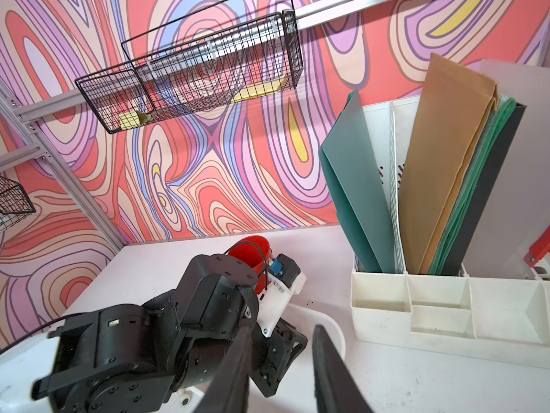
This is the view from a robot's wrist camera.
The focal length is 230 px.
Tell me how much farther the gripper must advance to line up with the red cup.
36.0 cm.
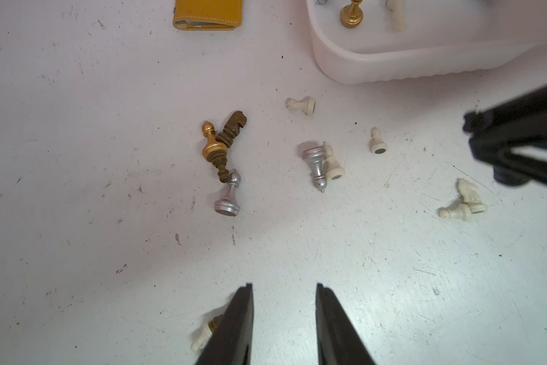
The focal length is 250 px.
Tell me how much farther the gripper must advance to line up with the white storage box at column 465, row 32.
25.0 cm.
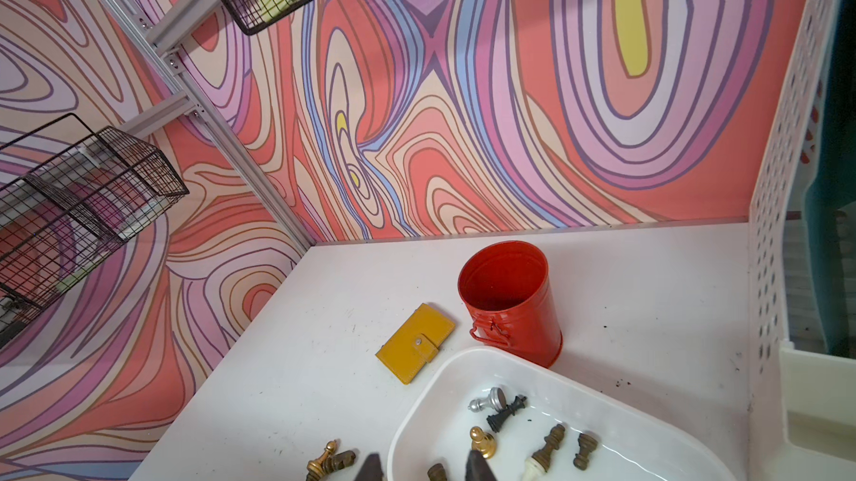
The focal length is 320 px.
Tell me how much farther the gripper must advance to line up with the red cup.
29.4 cm.
